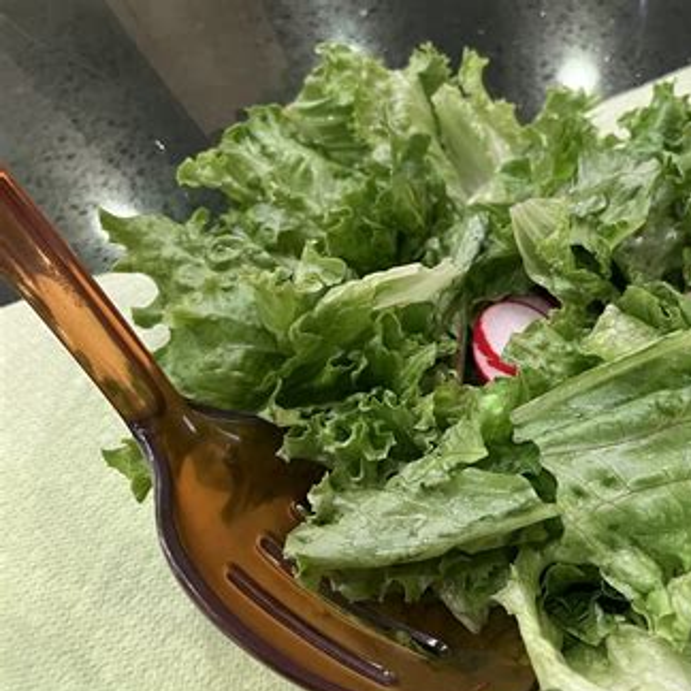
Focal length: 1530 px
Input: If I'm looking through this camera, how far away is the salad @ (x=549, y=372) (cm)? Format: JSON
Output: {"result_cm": 41.6}
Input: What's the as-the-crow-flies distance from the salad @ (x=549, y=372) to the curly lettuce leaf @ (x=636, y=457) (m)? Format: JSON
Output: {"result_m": 0.037}
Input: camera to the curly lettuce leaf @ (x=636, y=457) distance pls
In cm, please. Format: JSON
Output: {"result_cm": 39.7}
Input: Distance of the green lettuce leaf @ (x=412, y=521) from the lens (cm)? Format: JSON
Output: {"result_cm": 39.3}
